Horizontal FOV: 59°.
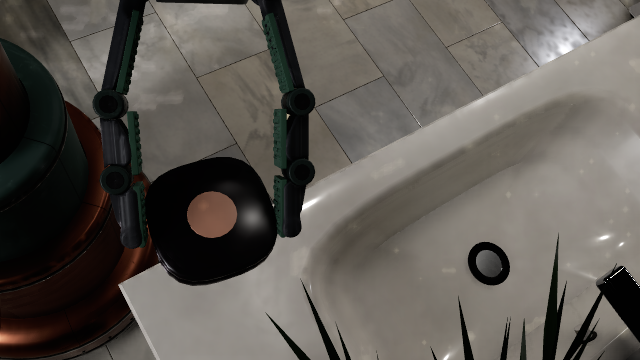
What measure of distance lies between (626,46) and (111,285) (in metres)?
1.042

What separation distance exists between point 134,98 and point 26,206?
0.836 meters

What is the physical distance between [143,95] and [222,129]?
242 mm

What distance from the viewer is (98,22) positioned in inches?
65.27

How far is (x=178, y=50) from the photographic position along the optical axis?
1.673 m

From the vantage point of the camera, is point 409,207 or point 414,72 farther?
point 414,72

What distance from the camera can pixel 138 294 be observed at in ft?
1.805

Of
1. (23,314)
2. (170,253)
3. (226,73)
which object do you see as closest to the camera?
(170,253)

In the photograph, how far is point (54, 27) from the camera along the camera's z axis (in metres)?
1.623

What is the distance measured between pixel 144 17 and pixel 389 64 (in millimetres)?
770

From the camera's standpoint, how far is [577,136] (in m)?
0.817

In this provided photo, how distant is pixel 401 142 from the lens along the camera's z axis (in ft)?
2.229

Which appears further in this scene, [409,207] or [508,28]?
[508,28]

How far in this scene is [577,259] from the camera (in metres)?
0.777

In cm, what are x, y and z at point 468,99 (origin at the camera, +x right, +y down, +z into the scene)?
(47.9, -25.9, 181.3)

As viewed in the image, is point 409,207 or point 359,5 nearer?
point 409,207

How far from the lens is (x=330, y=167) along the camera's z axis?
1.618 meters

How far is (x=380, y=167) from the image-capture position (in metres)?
0.660

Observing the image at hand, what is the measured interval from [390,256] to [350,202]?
127 millimetres

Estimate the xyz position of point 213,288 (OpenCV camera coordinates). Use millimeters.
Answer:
(-107, 109, 567)

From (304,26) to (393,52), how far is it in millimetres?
300

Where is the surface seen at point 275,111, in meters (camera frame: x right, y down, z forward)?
(-0.026, -0.040, 0.332)

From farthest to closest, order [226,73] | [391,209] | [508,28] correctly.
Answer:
[508,28]
[226,73]
[391,209]
